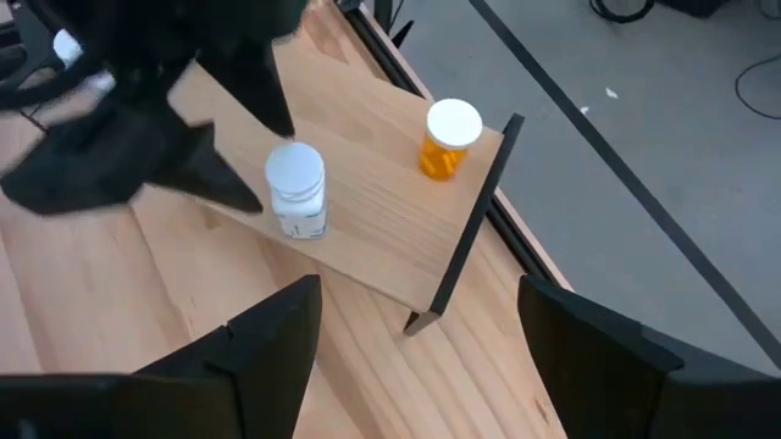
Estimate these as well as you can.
### Loading items starting from the right side of the image, is the orange medicine bottle @ column 454, row 121 loaded before or after the white medicine bottle @ column 294, row 164?
before

### Scanning the image like a line of English text, which would you come to first, the white medicine bottle @ column 294, row 164 or the orange medicine bottle @ column 454, row 121?
the white medicine bottle

